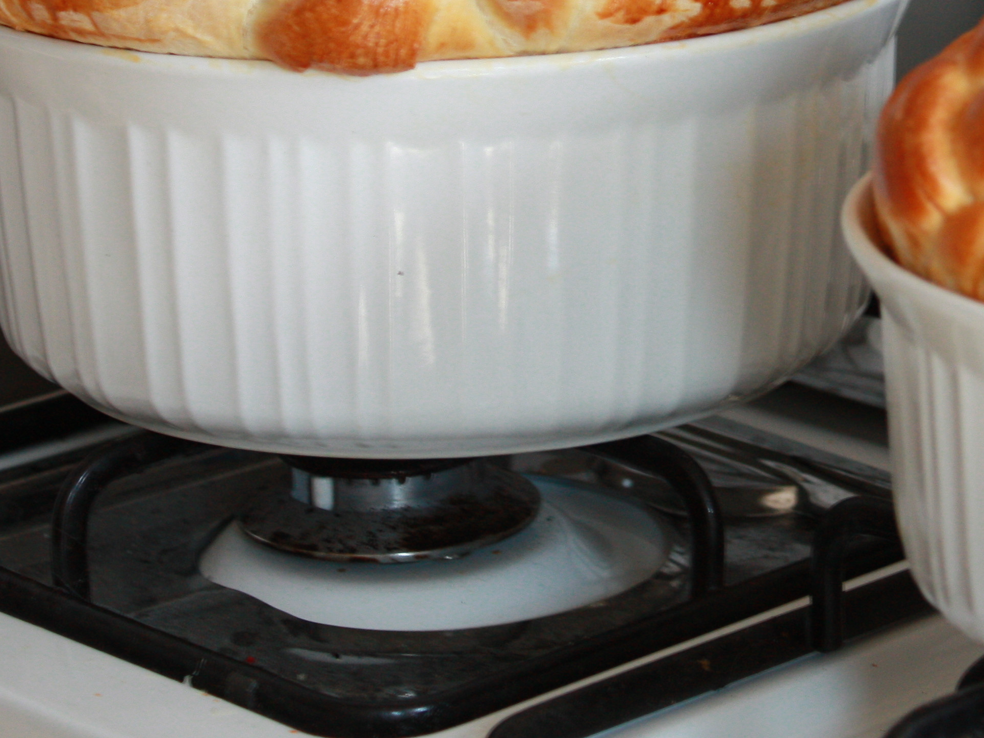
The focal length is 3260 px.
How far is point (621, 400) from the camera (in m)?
0.81
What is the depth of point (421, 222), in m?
0.78
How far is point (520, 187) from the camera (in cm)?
78.5
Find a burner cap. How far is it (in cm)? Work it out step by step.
Location: (392, 510)
Endpoints: (240, 516), (540, 501)
Apparent span = sqrt((540 - 240)^2 + (516 - 501)^2) = 300 px
Real span: about 8.0 cm
Depth = focal length * real span / apparent span = 3260 * 8.0 / 300 = 86.9 cm
